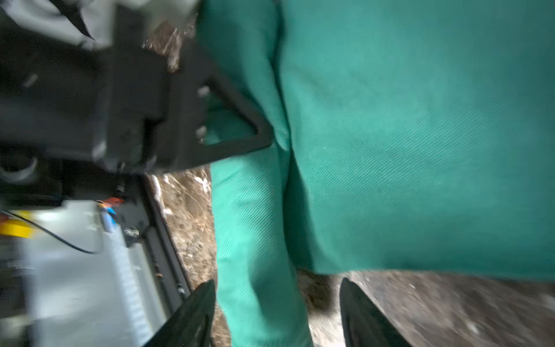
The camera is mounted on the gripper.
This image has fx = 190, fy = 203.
Verify: pixel (195, 226) has smaller depth from the camera than pixel (371, 116). No
Report the depth value at pixel (146, 23). Round it. 9 centimeters
Who is nearer to the camera, pixel (481, 145) or pixel (123, 196)? Pixel (481, 145)
What's the z-distance of pixel (487, 312) from the camera? Round it. 12 centimeters
Say how far pixel (391, 304) is from pixel (487, 312). Round it. 5 centimeters
Depth reading at pixel (391, 304)? Round it. 14 centimeters
Length of the straight line joining pixel (123, 196) and pixel (481, 145)? Round it. 39 centimeters
